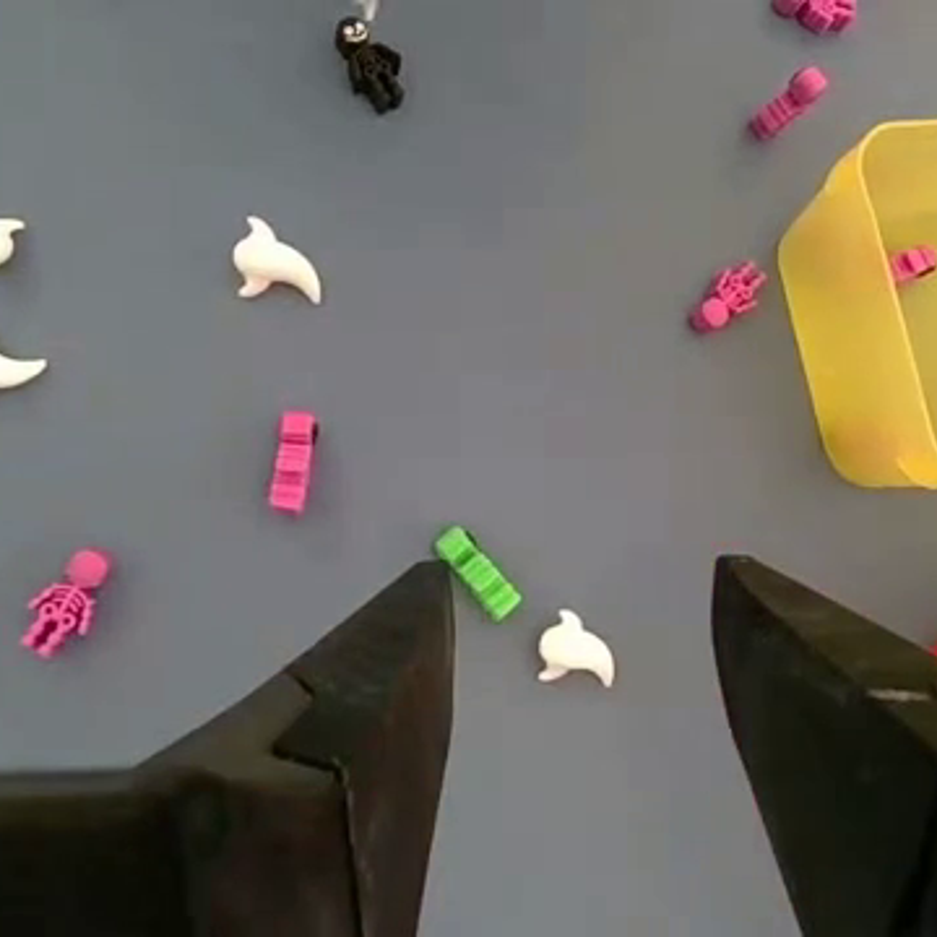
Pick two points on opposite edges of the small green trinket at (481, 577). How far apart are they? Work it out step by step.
Physical size ~ 3.7 cm
Edge pixels: (442, 530), (512, 614)
Size in pixels = sqrt((512 - 442)**2 + (614 - 530)**2) = 109 px
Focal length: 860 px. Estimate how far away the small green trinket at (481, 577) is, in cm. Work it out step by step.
Depth = focal length * physical size / size in pixels = 860 * 3.7 / 109 = 29.2 cm
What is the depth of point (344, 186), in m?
0.309
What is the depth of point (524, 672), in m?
0.296
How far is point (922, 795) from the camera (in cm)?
6.3
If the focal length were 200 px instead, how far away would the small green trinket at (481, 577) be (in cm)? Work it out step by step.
Depth = focal length * physical size / size in pixels = 200 * 3.7 / 109 = 6.8 cm
